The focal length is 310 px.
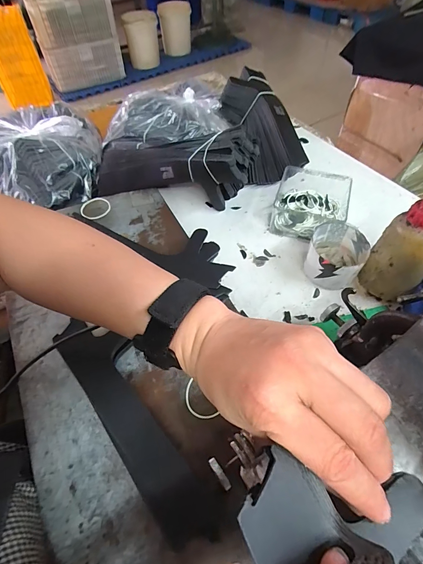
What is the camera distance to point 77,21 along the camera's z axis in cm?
203.3

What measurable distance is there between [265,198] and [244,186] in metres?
0.040

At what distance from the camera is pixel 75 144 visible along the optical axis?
529 mm

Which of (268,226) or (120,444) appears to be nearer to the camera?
(120,444)

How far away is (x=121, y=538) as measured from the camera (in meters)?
0.269

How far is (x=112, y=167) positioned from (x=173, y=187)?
102mm

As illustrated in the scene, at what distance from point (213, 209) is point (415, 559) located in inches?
16.61

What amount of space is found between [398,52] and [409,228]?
52.59 inches

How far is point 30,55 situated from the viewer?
77.25 inches

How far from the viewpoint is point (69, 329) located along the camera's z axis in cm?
34.6

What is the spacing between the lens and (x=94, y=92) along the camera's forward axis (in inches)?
94.27

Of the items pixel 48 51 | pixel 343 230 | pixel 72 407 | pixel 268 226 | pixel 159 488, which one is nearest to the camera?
pixel 159 488

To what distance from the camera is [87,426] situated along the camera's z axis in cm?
31.6

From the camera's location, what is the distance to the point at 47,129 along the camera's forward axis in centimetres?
52.5

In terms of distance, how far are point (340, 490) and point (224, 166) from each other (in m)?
0.364

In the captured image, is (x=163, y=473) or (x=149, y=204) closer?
(x=163, y=473)

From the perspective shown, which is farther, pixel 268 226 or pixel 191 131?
pixel 191 131

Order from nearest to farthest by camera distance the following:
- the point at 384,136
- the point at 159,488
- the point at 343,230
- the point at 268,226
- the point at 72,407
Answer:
the point at 159,488
the point at 72,407
the point at 343,230
the point at 268,226
the point at 384,136

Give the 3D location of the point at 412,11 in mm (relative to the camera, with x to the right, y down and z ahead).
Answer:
(758, -1023, 1154)

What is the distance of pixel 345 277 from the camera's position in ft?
1.246

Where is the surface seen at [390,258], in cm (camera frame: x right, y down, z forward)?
(19.7, -2.7, 35.1)

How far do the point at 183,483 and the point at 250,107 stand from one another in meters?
0.577

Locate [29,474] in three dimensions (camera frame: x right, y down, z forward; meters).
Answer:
(-0.163, 0.171, 0.286)
